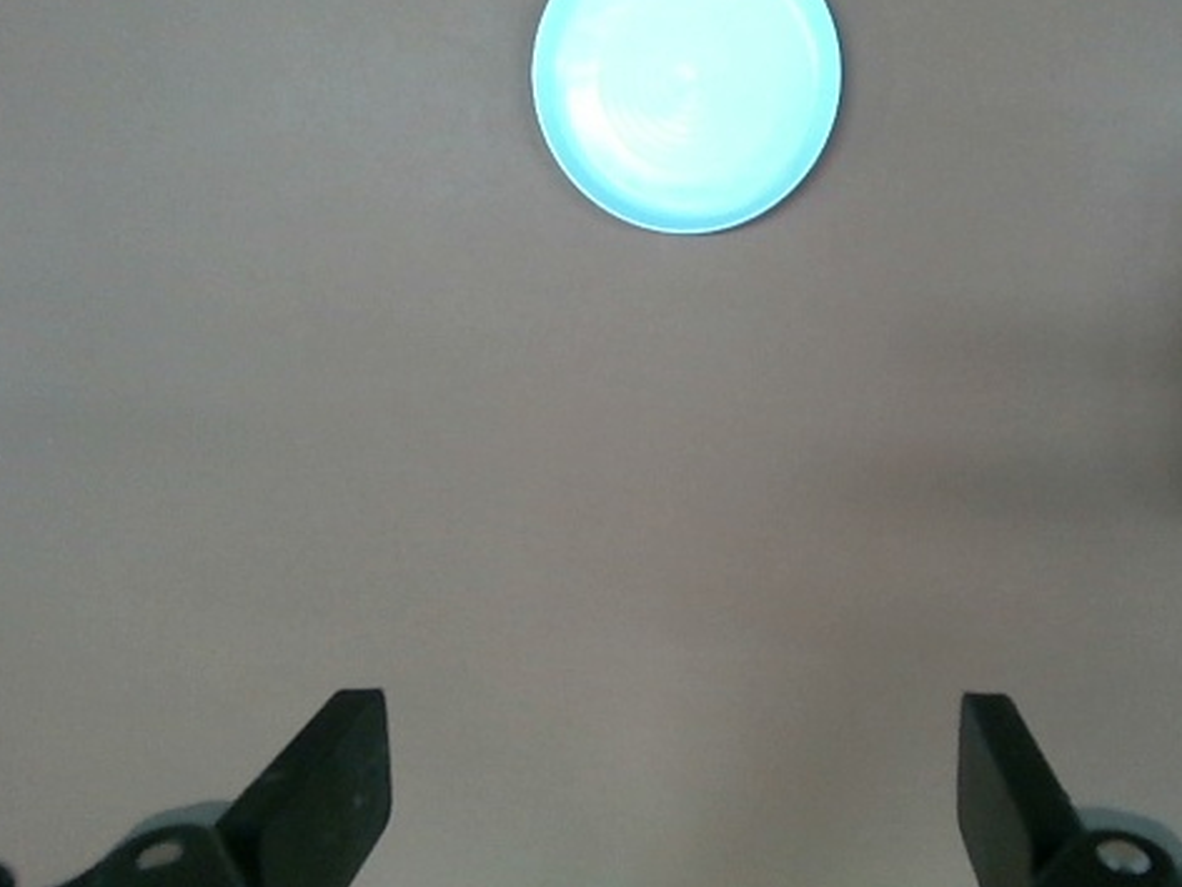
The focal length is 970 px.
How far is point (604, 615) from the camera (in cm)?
66.2
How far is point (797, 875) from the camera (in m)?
0.690
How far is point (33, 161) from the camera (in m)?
0.626
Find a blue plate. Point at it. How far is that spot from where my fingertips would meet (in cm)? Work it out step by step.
Where the fingertips would meet: at (673, 746), depth ≈ 16.4 cm
Blue plate: at (684, 61), depth ≈ 58.8 cm
Forward = object depth - fingertip depth = 58.8 - 16.4 = 42.4 cm
Right of the fingertips ≈ -2.0 cm
Down from the fingertips ≈ -25.5 cm
Total distance = sqrt(forward^2 + right^2 + down^2) = sqrt(42.4^2 + (-2.0)^2 + (-25.5)^2) = 49.5 cm
